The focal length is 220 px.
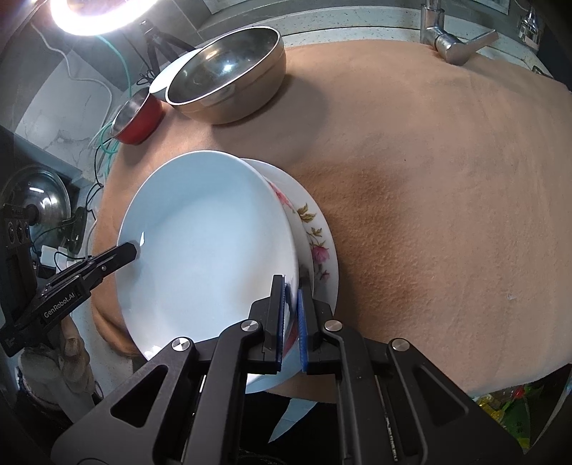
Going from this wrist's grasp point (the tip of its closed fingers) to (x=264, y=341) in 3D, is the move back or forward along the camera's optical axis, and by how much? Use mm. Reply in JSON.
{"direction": "back", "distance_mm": 57}

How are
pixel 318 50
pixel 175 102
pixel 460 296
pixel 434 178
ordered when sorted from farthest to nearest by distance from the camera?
pixel 318 50, pixel 175 102, pixel 434 178, pixel 460 296

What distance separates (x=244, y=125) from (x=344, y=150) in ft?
0.394

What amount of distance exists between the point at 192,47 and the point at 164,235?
1.428 ft

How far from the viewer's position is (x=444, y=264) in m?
0.139

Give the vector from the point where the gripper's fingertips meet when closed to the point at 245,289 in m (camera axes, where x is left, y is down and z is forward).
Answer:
(0.029, 0.010, 0.022)

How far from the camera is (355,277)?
16.0cm

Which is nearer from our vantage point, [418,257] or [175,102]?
[418,257]

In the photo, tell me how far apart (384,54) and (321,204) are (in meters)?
0.234

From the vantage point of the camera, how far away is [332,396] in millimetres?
137

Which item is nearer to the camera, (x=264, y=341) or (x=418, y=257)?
(x=264, y=341)

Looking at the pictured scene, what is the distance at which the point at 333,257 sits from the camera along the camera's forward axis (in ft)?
0.479

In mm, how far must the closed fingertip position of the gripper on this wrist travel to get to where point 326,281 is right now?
31

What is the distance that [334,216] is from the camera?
0.176 m

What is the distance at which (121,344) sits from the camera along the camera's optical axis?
0.214 m

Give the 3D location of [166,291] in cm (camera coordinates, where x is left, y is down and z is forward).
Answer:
(10.8, 6.1, 17.2)

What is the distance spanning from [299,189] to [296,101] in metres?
0.126

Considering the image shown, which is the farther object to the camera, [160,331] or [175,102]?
[175,102]

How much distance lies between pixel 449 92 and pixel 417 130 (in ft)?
0.286

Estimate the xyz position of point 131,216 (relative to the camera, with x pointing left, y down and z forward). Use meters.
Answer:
(0.147, -0.008, 0.172)

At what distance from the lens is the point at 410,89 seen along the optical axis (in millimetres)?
179

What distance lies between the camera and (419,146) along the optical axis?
16.5 centimetres

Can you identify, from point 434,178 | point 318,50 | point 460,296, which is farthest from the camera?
point 318,50

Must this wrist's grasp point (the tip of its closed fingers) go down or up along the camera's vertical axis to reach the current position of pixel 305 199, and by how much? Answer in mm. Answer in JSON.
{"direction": "up", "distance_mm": 55}

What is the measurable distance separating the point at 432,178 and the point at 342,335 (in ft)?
0.522

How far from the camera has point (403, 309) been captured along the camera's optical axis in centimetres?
14.2

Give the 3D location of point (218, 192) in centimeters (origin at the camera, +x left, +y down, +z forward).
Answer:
(5.3, -2.5, 16.7)
